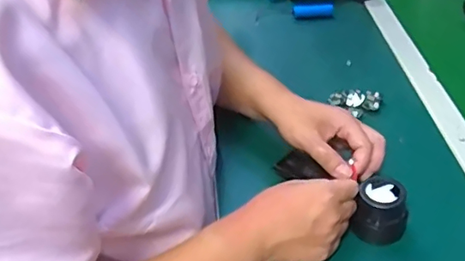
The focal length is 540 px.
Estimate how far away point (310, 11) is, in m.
0.939
